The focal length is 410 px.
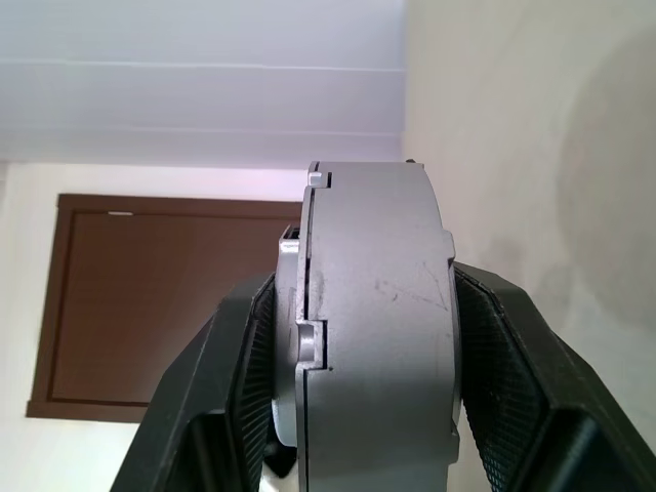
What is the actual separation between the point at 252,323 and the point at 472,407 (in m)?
0.046

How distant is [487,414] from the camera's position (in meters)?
0.073

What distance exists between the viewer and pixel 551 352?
0.211 feet

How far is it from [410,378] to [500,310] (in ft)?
0.067

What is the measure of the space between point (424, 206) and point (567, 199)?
0.135 metres

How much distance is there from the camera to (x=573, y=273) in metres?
0.183

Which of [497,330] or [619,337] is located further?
[619,337]

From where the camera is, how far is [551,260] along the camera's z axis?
0.202 m

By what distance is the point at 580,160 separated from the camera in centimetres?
17.9

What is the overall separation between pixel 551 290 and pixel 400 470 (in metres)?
0.163

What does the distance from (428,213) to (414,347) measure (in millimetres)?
32

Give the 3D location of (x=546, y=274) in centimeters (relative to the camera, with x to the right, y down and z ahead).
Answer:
(11.6, 1.5, 20.7)

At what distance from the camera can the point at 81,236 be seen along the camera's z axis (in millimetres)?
1210

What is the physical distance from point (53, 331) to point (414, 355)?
1375 millimetres

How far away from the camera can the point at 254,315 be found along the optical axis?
0.073 meters

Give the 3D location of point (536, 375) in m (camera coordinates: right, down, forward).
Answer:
(0.033, 0.020, 0.061)

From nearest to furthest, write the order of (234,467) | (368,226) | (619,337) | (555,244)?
(234,467), (368,226), (619,337), (555,244)

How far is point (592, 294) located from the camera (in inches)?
6.61

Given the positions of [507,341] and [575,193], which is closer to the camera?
[507,341]

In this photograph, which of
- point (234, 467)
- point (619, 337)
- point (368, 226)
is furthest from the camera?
point (619, 337)

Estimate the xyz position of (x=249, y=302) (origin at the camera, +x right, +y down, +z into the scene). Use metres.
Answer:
(-0.013, 0.011, 0.075)

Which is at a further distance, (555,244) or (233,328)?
(555,244)

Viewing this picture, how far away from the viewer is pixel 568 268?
0.187 metres
